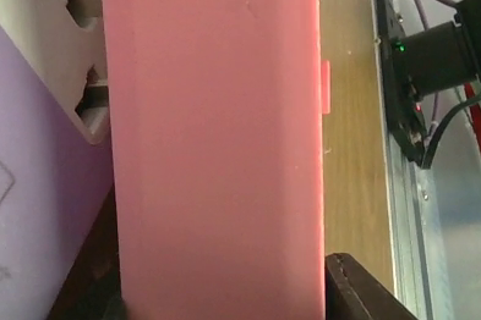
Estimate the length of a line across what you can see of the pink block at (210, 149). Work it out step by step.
True size ≈ 3.0 cm
Opposite edges: (114, 156), (321, 143)
Size in the image = sqrt((321 - 114)^2 + (156 - 143)^2) = 207 px
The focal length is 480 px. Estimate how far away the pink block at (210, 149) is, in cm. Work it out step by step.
Distance = focal length * true size / size in the image = 480 * 3.0 / 207 = 7.0 cm
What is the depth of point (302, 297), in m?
0.07
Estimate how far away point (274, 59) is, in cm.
6.7
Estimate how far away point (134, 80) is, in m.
0.07
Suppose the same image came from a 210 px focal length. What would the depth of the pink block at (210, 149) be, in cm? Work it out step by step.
Distance = focal length * true size / size in the image = 210 * 3.0 / 207 = 3.0 cm
